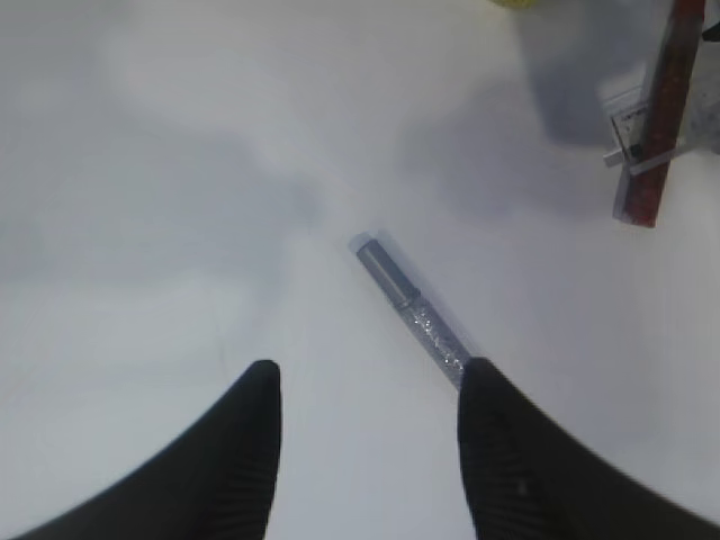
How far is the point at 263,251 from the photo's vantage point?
250 millimetres

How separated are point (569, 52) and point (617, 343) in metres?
0.140

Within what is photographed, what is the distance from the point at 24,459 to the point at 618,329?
277 mm

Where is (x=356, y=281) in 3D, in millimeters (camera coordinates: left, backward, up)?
(2, -254, -14)

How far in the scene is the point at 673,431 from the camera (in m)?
0.272

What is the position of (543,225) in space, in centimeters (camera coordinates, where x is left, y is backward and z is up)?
(-8.6, -26.1, 1.2)

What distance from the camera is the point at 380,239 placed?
10.01 inches

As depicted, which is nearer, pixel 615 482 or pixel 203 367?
pixel 615 482

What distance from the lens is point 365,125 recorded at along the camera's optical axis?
0.252 m

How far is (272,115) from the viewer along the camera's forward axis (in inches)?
9.76

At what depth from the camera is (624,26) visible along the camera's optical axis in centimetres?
26.2

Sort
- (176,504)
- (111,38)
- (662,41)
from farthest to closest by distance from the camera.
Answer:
(662,41), (111,38), (176,504)

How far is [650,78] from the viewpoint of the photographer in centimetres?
26.4

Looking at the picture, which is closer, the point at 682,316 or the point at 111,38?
the point at 111,38

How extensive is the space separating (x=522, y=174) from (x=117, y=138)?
0.599 feet

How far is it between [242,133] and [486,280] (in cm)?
13.0

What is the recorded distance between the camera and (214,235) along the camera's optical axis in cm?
24.8

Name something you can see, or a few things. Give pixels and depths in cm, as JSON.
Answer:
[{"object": "silver glue stick", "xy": [411, 316], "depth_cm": 24.8}]
